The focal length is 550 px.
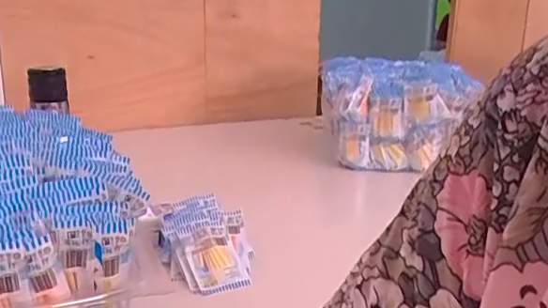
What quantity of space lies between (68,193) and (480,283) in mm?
348

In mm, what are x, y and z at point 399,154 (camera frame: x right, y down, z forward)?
(266, 1, 1175)

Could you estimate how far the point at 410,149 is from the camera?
1145 mm

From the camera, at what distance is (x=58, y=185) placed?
18.26 inches

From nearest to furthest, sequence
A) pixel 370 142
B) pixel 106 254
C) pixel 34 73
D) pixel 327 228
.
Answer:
pixel 106 254, pixel 34 73, pixel 370 142, pixel 327 228

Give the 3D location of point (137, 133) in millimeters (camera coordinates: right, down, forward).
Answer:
(-375, -55, 1520)

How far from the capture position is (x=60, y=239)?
41.7 centimetres

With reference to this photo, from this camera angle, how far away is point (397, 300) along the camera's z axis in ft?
0.85

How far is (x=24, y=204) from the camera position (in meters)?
0.44

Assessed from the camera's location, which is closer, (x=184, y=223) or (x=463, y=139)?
(x=463, y=139)

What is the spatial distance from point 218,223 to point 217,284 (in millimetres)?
103

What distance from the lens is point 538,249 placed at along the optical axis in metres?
0.21

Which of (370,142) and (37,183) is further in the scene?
(370,142)

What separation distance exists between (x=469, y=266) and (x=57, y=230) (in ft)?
0.99

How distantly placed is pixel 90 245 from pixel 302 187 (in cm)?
106.7

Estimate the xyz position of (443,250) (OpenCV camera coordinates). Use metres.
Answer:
(0.075, 0.042, 0.244)

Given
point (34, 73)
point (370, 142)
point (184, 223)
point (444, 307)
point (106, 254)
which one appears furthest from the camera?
point (370, 142)

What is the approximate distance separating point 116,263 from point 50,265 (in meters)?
0.06

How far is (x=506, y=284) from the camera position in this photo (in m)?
0.21

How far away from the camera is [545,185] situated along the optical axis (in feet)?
0.68

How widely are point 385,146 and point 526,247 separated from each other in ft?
3.14

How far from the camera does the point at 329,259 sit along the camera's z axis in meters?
1.40

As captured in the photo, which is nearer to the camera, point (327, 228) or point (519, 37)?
point (327, 228)
